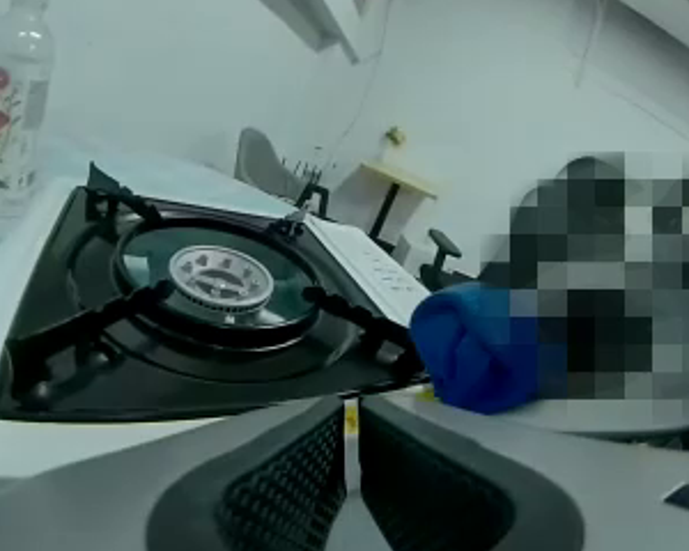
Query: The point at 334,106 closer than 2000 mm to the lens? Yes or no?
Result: no
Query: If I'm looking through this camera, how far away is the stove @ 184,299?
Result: That's 181 mm.
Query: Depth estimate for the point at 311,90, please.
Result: It's roughly 2096 mm from the lens.
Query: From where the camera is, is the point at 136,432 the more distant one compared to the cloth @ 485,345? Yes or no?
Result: no
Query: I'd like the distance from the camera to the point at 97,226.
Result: 196 mm, roughly.
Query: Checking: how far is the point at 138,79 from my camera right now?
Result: 803 mm.
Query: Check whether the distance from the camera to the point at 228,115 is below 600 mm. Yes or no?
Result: no
